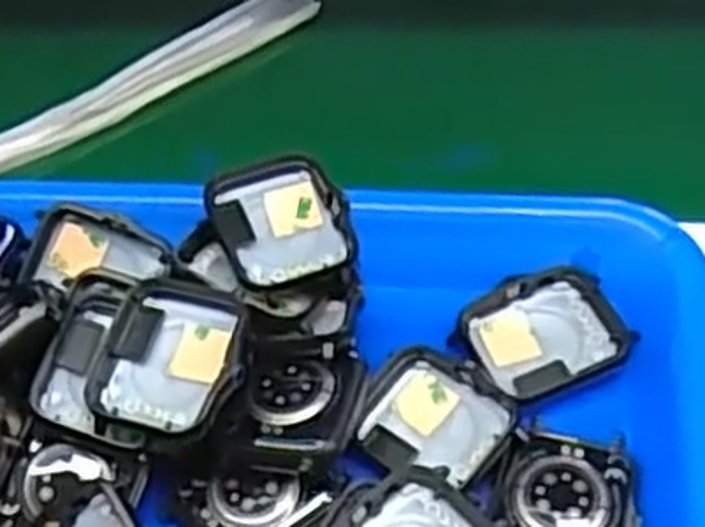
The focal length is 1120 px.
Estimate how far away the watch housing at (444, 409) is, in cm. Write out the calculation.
Edges: (366, 396), (506, 443)
True span ≈ 4.2 cm
Span in the image = √((506 − 366)² + (443 − 396)²) = 148 px
Distance = focal length × true span / span in the image = 1120 × 4.2 / 148 = 31.8 cm
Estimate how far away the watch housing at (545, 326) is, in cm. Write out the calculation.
Edges: (478, 364), (600, 283)
True span ≈ 4.3 cm
Span in the image = √((600 − 478)² + (364 − 283)²) = 146 px
Distance = focal length × true span / span in the image = 1120 × 4.3 / 146 = 33.0 cm
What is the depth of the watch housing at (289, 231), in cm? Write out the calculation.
Edges: (219, 241), (346, 202)
True span ≈ 3.9 cm
Span in the image = √((346 − 219)² + (241 − 202)²) = 133 px
Distance = focal length × true span / span in the image = 1120 × 3.9 / 133 = 32.8 cm
